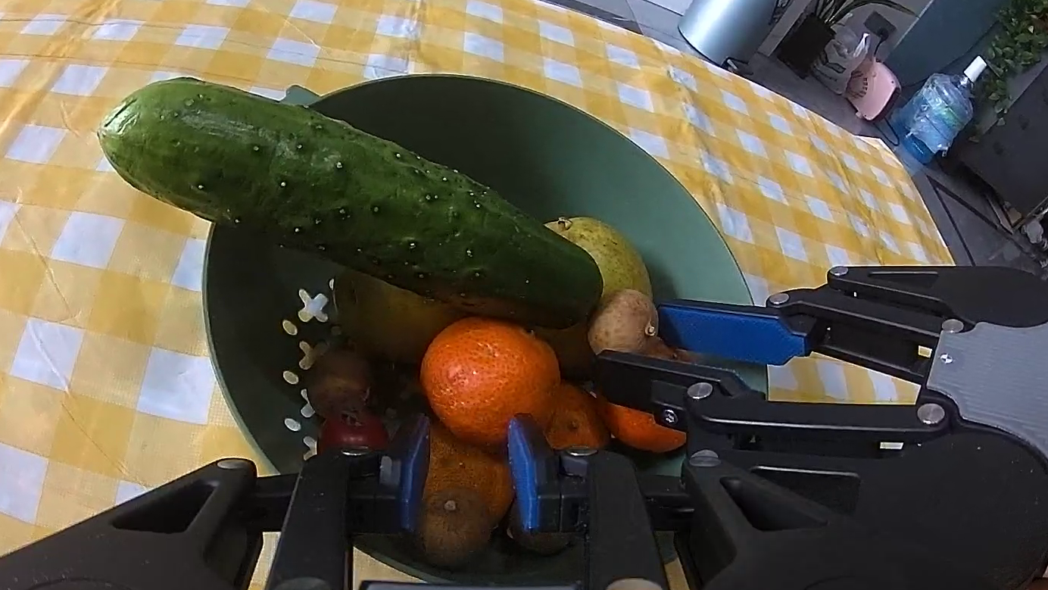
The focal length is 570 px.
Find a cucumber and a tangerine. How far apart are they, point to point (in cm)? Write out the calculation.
Cucumber: pixel (347, 201), depth ≈ 14.0 cm
Tangerine: pixel (488, 381), depth ≈ 16.9 cm
Offset in the image plane ≈ 6.2 cm
Depth offset = 16.9 − 14.0 = 2.9 cm
Total distance = √(offset in the image plane² + depth offset²) = √(6.2² + 2.9²) = 6.8 cm
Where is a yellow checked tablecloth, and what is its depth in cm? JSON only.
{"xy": [51, 243], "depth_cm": 20.9}
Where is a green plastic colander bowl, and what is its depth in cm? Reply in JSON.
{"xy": [619, 182], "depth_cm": 24.2}
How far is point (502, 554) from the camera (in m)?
0.18
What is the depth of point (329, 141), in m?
0.14
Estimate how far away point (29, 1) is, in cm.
28.3
